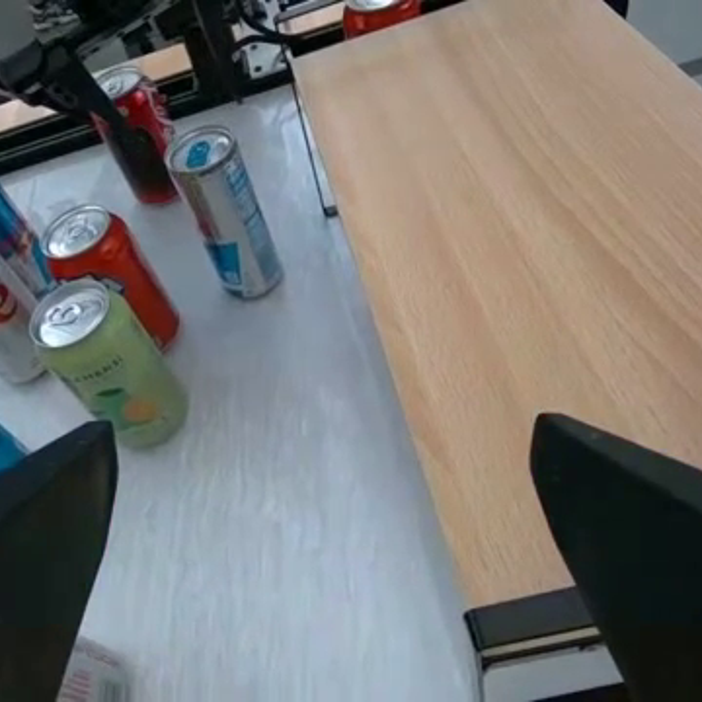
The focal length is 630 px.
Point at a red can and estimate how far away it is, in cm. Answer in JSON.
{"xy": [90, 244], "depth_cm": 43.3}
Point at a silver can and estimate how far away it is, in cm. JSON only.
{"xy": [201, 156], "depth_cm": 43.6}
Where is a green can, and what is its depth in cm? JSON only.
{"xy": [98, 351], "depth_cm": 38.9}
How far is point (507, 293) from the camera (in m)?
0.289
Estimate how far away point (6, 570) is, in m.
0.071
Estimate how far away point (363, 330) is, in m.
0.487
